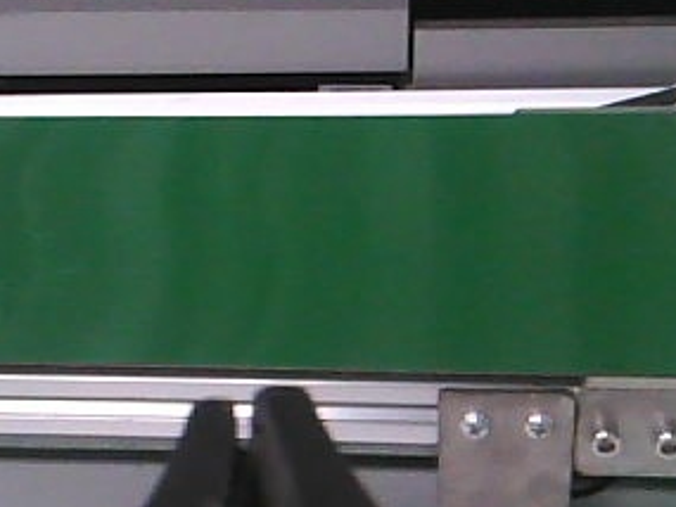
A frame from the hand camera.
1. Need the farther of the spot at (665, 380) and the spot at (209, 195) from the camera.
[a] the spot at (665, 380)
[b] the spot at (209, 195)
b
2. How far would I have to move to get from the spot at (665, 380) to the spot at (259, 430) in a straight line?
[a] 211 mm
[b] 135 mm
a
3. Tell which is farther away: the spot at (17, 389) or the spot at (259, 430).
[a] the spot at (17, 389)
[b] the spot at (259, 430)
a
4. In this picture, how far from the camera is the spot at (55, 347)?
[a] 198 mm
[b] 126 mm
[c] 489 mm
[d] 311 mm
d
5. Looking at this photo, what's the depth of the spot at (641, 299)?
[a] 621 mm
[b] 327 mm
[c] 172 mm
b
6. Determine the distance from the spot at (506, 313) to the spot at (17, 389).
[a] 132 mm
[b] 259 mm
a
